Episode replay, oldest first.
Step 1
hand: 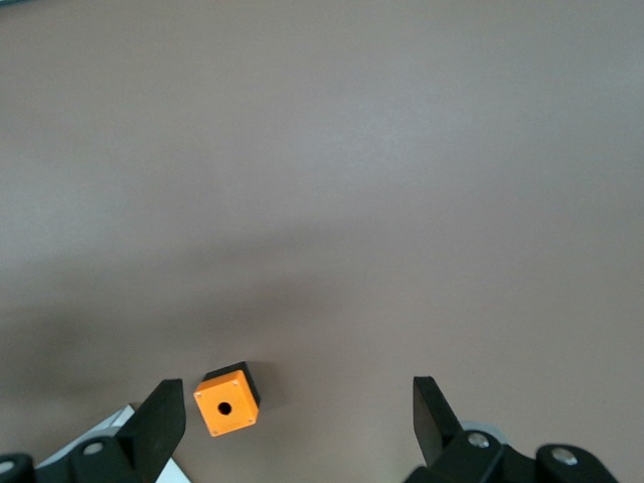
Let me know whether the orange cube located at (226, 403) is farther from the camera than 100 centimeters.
nope
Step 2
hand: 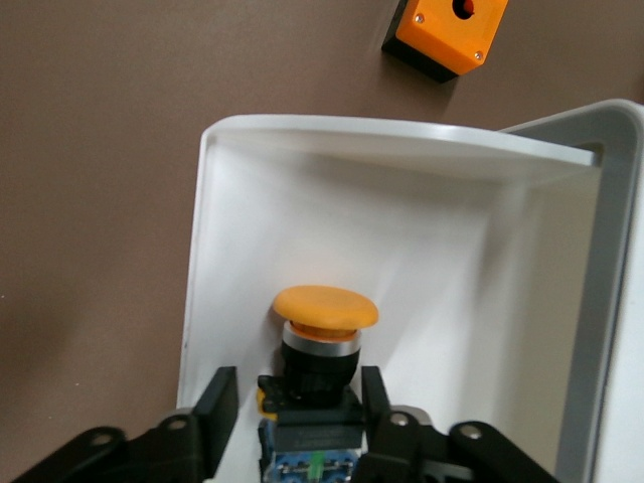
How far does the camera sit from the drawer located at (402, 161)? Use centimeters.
14.6 centimeters
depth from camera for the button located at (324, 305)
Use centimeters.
14.1 centimeters
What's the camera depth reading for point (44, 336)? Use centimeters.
32.2 centimeters
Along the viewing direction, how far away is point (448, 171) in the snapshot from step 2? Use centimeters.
15.5 centimeters
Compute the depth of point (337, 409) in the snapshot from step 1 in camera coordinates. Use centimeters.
65.0 centimeters
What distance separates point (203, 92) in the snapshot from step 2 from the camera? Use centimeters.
33.6 centimeters
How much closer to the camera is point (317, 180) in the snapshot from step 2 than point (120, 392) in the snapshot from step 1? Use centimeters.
49.0 centimeters
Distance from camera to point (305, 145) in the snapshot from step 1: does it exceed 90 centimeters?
nope
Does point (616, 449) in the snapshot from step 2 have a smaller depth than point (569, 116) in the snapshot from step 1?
yep
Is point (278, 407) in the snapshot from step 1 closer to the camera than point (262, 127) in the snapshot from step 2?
nope
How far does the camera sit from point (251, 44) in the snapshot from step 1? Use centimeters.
56.3 centimeters
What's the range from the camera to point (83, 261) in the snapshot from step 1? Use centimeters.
60.9 centimeters
